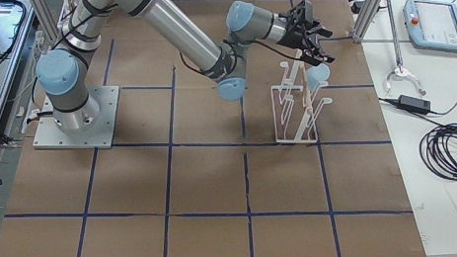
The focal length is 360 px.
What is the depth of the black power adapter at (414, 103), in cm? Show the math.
Edges: (398, 99), (430, 107)
Physical size ≈ 11.3 cm
Apparent size = √((430 - 398)² + (107 - 99)²) = 33 px
Depth = focal length · physical size / apparent size = 360 · 11.3 / 33 = 123.3 cm
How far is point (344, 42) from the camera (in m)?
1.398
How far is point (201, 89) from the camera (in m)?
1.297
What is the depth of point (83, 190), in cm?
110.6
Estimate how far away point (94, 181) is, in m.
1.120
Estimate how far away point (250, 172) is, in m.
1.132
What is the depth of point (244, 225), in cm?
104.4
